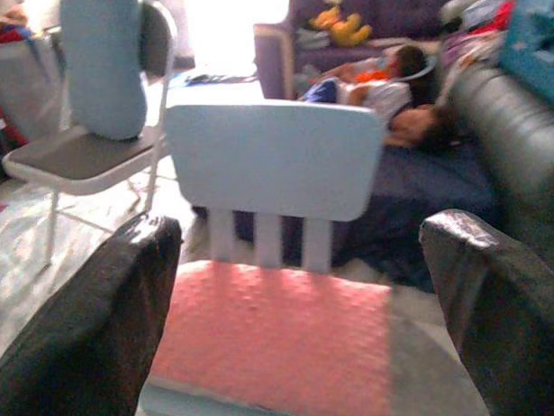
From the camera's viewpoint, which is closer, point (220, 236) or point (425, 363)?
point (220, 236)

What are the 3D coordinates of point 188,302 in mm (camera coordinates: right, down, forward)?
(-137, 147, 570)

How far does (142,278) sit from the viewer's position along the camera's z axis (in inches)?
2.82

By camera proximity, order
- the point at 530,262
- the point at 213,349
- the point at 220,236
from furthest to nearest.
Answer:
the point at 220,236
the point at 213,349
the point at 530,262

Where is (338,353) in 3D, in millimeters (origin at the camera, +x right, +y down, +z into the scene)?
(85, 200, 508)

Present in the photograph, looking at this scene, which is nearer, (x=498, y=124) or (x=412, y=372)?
(x=412, y=372)

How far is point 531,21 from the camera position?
97.8cm

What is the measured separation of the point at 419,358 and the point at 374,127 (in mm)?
591

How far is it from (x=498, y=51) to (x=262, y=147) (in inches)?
39.94

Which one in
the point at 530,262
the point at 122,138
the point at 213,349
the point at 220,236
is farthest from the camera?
the point at 122,138

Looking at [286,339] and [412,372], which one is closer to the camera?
[286,339]

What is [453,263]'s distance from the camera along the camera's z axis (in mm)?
84

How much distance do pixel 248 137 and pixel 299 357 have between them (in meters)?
0.33

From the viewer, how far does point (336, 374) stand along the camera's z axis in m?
0.49

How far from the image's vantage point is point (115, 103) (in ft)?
3.07

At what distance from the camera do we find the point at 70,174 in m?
0.85

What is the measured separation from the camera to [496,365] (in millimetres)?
73

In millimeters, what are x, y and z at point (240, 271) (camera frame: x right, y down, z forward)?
(-63, 107, 622)

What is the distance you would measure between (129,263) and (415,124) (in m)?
1.18

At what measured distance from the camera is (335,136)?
530mm

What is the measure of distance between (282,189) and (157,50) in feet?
1.90

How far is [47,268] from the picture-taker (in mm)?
1084

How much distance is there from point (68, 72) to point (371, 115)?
874 mm
